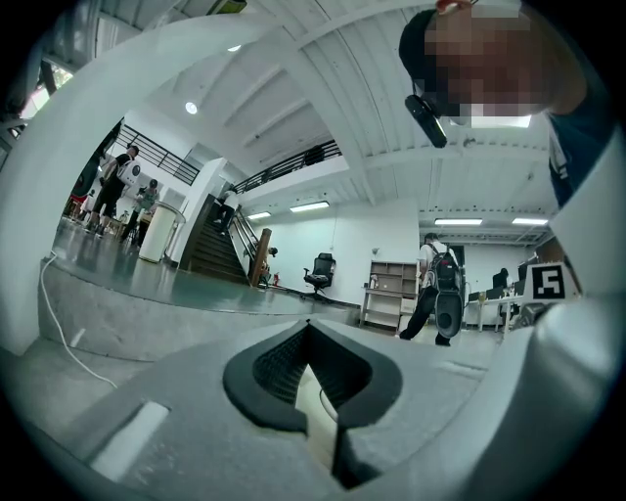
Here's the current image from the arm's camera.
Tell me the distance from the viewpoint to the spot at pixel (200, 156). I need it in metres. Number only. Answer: 5.555
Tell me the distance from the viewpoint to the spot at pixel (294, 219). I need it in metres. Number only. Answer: 4.658
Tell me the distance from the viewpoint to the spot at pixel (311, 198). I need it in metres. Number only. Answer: 3.944
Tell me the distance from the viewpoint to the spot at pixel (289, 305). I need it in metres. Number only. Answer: 1.536
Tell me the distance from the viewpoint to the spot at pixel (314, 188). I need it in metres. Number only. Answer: 3.530
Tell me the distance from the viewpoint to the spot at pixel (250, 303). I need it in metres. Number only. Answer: 1.102
